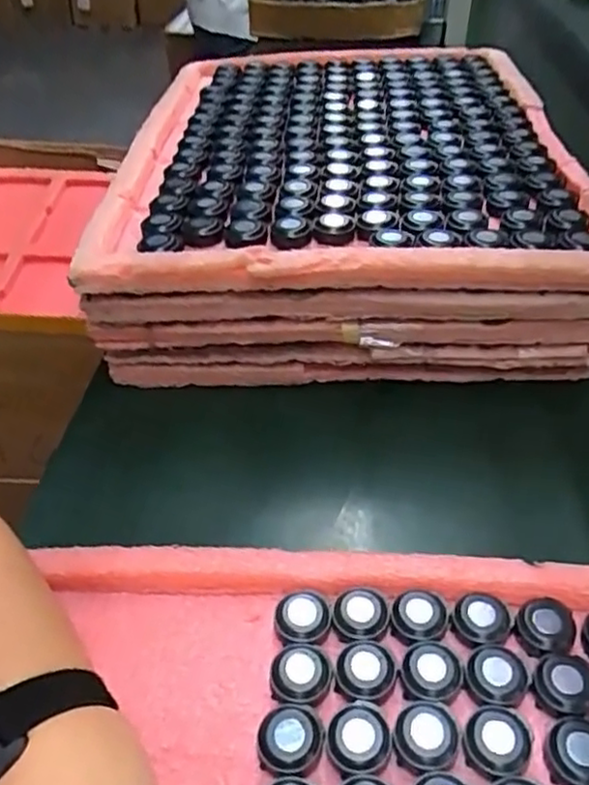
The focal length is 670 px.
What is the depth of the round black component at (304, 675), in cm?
32.5
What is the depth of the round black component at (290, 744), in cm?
30.2
